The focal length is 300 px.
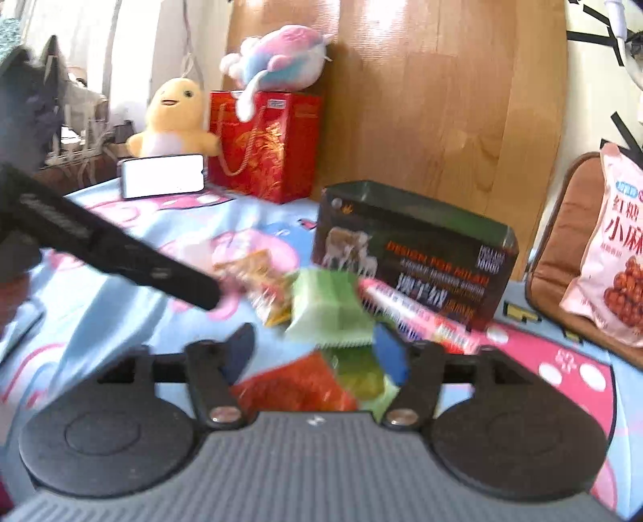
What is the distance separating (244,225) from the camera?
0.39 metres

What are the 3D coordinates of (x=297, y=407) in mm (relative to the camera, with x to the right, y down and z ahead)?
(-10, 81, 150)

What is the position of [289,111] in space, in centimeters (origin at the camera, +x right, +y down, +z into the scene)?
(-3.9, -23.5, 43.5)

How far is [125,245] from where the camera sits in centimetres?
10.9

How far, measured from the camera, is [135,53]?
0.62 meters

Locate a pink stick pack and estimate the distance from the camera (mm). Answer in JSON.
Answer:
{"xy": [409, 309], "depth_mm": 229}

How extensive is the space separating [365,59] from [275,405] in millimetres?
521

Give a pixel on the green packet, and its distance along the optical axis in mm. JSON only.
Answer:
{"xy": [325, 304], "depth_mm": 194}

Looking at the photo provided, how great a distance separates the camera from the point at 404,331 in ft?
0.73

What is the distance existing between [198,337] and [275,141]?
1.199 feet

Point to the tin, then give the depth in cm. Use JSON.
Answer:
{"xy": [418, 249], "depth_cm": 25.4}

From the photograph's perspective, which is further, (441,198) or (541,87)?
(441,198)

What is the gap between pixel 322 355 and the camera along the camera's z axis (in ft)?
0.63

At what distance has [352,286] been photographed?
223mm

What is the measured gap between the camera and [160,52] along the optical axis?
0.59 meters

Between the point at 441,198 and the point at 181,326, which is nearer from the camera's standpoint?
the point at 181,326

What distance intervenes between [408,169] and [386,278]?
0.26m

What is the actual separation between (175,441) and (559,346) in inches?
13.27

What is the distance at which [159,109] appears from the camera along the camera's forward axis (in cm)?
42.6

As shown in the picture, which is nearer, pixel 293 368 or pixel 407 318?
pixel 293 368

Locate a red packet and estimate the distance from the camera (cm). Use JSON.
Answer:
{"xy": [289, 385], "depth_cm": 16.4}
